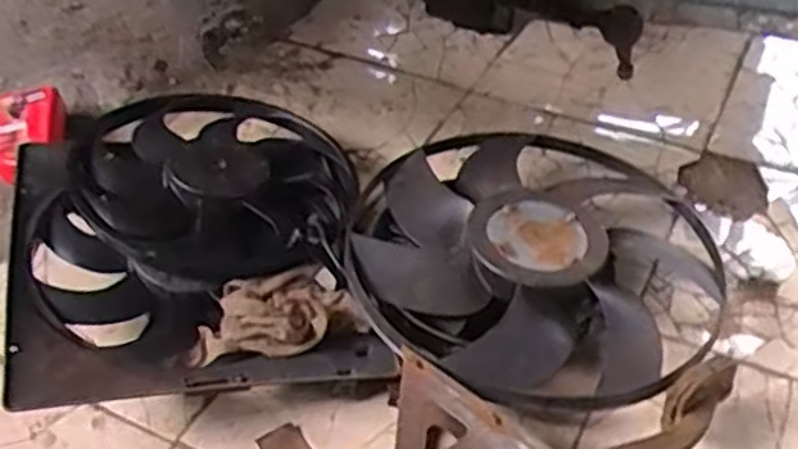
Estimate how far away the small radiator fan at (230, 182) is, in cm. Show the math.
Opposite edges: (69, 193), (358, 193)
Real span ≈ 36.3 cm
Span in the image = 358 - 69 = 289 px
Focal length ≈ 850 px
Distance from the camera = focal length · real span / span in the image = 850 · 36.3 / 289 = 106.8 cm
